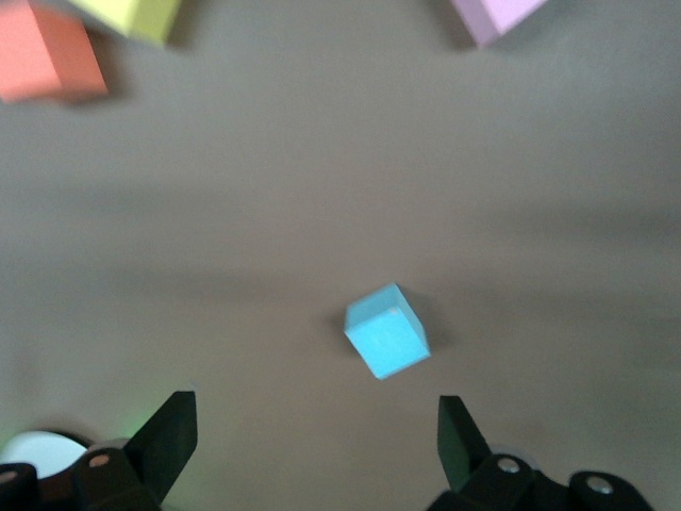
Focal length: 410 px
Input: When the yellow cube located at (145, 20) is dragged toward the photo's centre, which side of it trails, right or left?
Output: left
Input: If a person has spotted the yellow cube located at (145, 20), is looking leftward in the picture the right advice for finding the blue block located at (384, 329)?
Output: no
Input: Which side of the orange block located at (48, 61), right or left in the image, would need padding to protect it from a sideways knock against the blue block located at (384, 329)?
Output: right
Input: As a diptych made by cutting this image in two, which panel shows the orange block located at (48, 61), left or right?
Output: left
